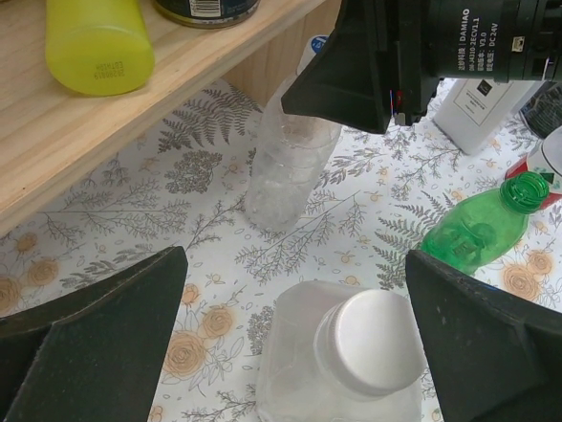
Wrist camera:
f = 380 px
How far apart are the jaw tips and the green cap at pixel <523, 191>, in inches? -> approx. 8.7 in
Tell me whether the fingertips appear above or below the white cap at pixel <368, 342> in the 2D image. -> above
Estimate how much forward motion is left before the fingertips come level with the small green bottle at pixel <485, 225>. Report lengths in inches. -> approx. 4.3 in
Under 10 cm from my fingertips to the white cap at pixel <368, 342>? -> yes
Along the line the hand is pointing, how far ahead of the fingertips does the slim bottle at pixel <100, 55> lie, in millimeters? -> approx. 91 mm
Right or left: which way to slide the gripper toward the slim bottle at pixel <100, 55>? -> left
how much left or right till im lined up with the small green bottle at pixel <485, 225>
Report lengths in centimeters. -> right: 15.6 cm
